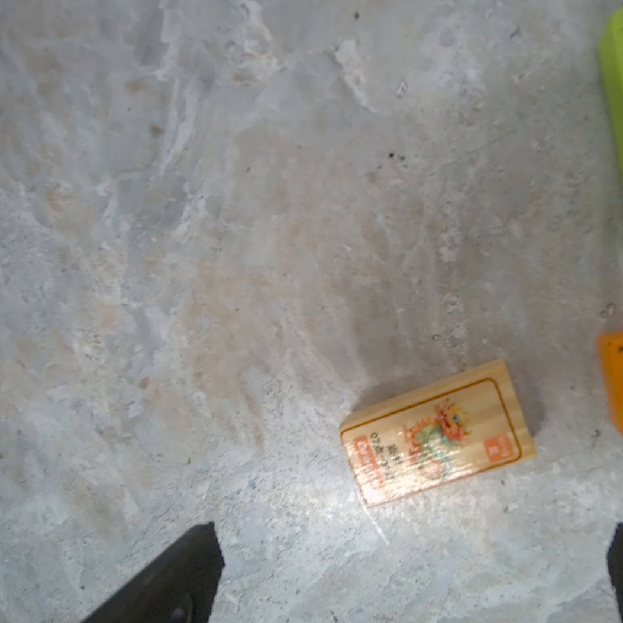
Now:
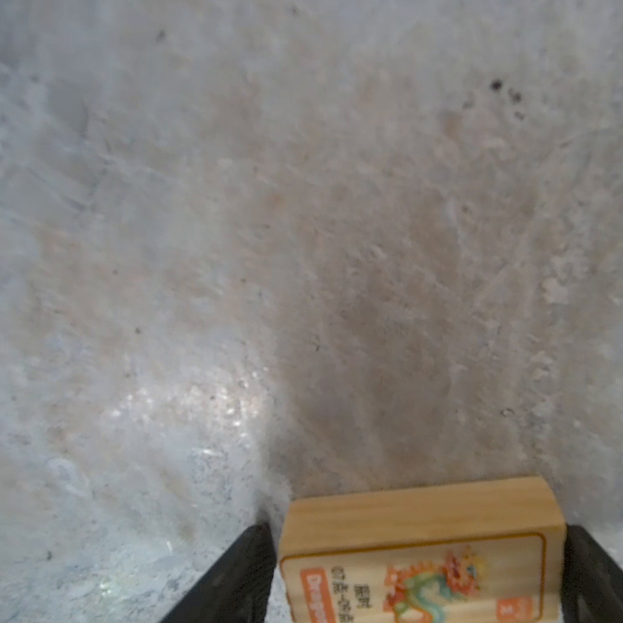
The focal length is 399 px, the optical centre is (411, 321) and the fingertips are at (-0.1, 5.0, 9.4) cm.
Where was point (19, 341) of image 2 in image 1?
[186, 322]
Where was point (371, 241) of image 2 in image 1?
[343, 242]
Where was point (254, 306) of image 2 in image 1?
[289, 287]
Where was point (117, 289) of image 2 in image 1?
[228, 288]
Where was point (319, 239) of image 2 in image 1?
[318, 246]
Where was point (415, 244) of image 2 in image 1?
[365, 240]
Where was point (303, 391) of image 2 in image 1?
[317, 335]
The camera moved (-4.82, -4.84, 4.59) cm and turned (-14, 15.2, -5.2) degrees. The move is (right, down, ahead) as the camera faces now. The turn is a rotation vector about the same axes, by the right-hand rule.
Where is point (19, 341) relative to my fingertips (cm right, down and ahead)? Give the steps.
Match in image 1: (186, 322)
Lens distortion: small
Without the rotation = (186, 322) rotated by (14, -15.2, 5.2) degrees = (9, 178)
Disparity in y = 178 - 341 = -163 px
Pixels from centre = 178 - 321 = -143 px
Depth = (focal length × move down - pixels from centre × move ahead) / disparity = (399 × (-4.84) - (-143) × 4.59) / (-163) = (-1931.16 - (-656.37)) / (-163) = -1274.79 / (-163) = 7.8 cm
Right of the camera = (x - centre x) × depth / focal length = (19 - 411) × 7.8 / 399 = -7.7 cm
Down from the camera = (y - centre y) × depth / focal length = (341 - 321) × 7.8 / 399 = 0.4 cm
From the fingertips = (right, down, depth) - fingertips = (-7.7, 0.4, 7.8) - (-0.1, 5.0, 9.4) = (-7.6, -4.6, -1.6) cm
Between the fingers? no
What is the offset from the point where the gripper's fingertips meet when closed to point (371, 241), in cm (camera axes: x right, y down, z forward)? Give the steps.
Match in image 1: (343, 242)
Lens distortion: small
Without the rotation = (343, 242) rotated by (14, -15.2, 5.2) degrees = (228, 108)
Disparity in x = 228 - 371 = -143 px
Pixels from centre = 228 - 411 = -183 px
Depth = (focal length × move right - pixels from centre × move ahead) / disparity = (399 × (-4.82) - (-183) × 4.59) / (-143) = (-1923.18 - (-839.97)) / (-143) = -1083.21 / (-143) = 7.6 cm
Right of the camera = (x - centre x) × depth / focal length = (371 - 411) × 7.6 / 399 = -0.8 cm
Down from the camera = (y - centre y) × depth / focal length = (241 - 321) × 7.6 / 399 = -1.5 cm
From the fingertips = (right, down, depth) - fingertips = (-0.8, -1.5, 7.6) - (-0.1, 5.0, 9.4) = (-0.7, -6.5, -1.8) cm
Between the fingers? no
